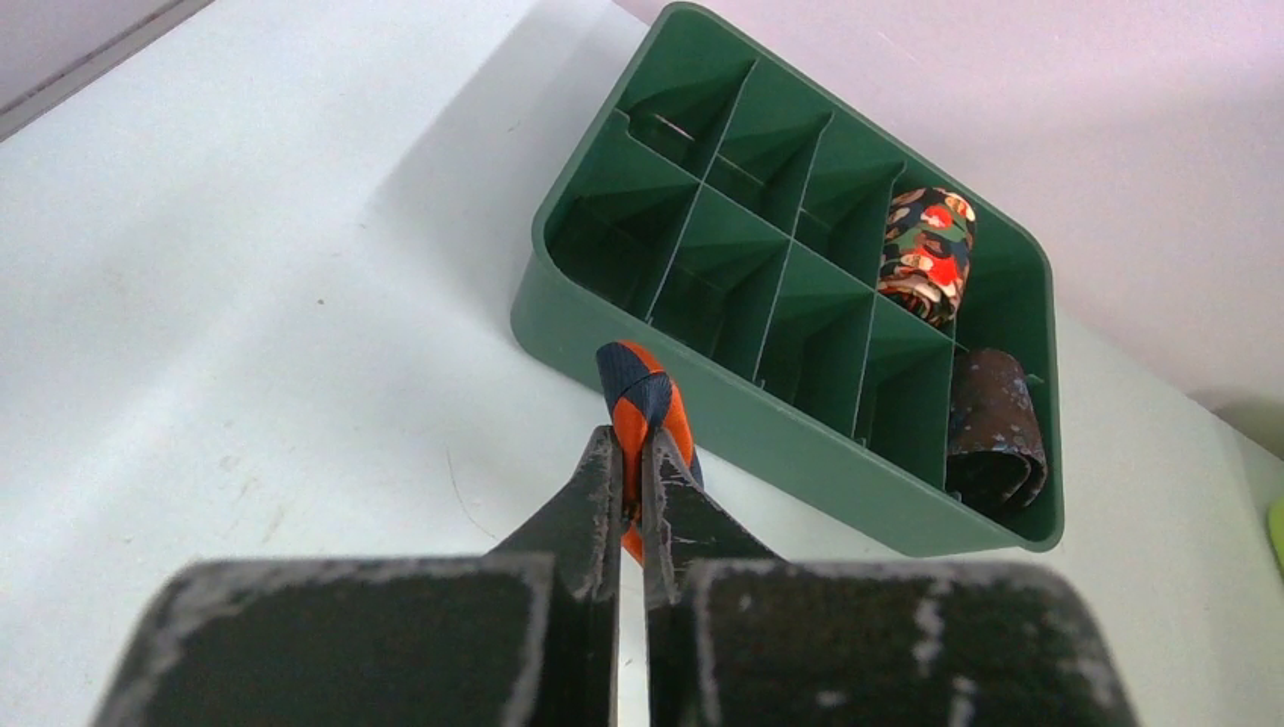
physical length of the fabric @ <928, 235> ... 7.9 centimetres.
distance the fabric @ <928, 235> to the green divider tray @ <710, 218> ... 13.0 centimetres.
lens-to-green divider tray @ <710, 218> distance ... 36.4 centimetres.
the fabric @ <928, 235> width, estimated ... 4.9 centimetres.
